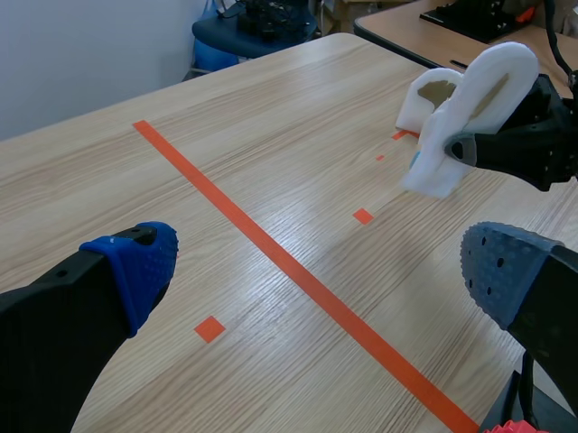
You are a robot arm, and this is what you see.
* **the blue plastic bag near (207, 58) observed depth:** 77.0 in
